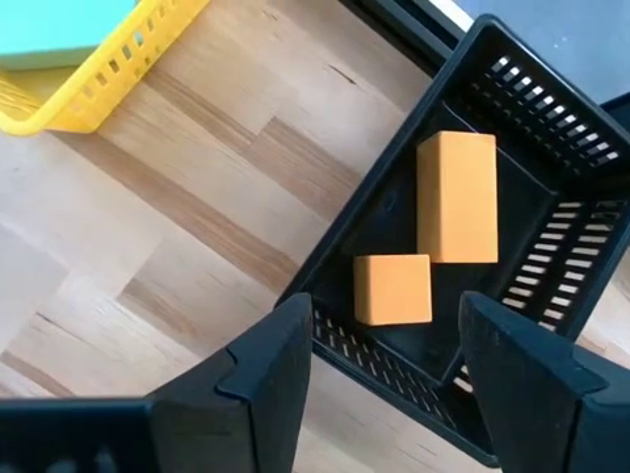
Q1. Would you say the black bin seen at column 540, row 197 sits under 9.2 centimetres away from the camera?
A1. no

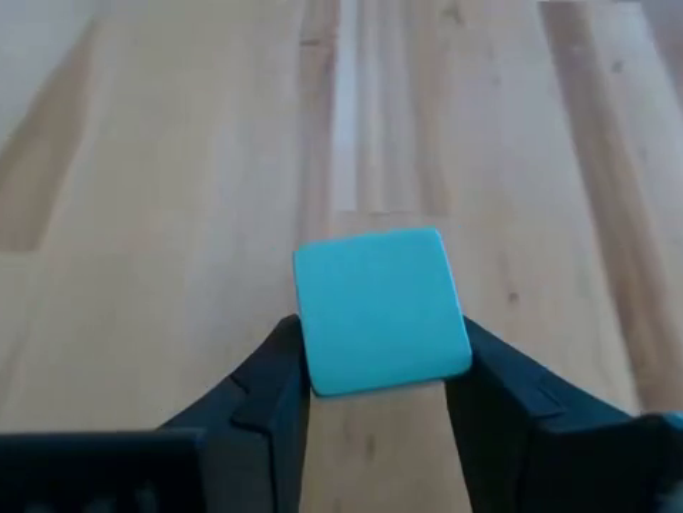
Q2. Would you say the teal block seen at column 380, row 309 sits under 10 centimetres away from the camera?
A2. yes

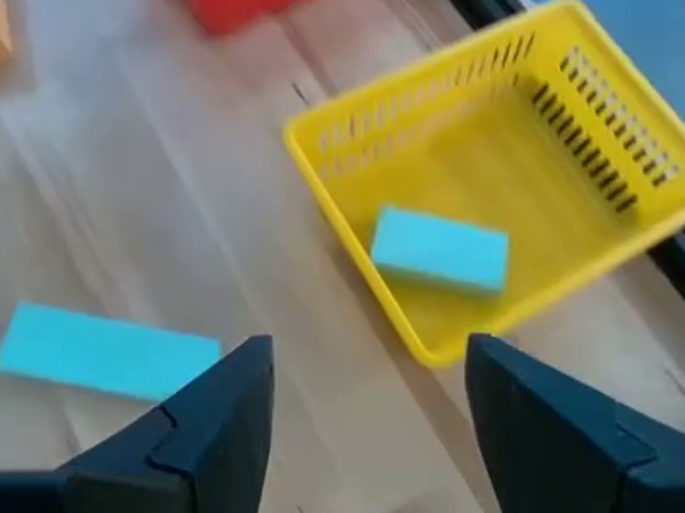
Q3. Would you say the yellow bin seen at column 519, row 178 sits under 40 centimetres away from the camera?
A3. yes

